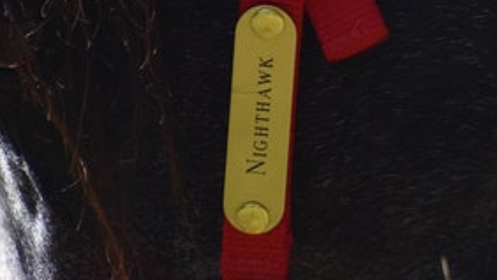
Quick check: width of the brass nameplate at 259,118?
0.025 metres
How long is the brass nameplate at 259,118 in reality?
0.092 metres
